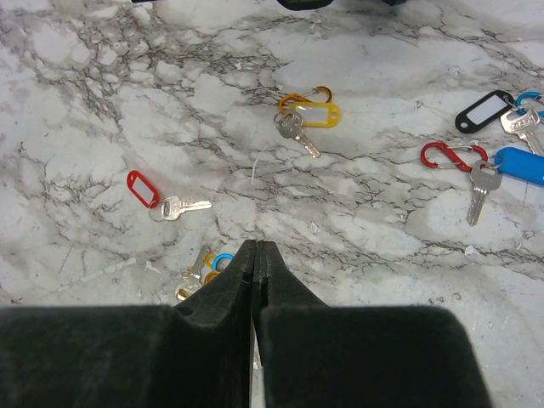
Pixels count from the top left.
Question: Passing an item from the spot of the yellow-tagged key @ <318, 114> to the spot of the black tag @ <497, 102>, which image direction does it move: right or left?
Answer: right

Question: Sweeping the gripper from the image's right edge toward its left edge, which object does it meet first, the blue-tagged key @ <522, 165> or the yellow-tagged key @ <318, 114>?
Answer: the blue-tagged key

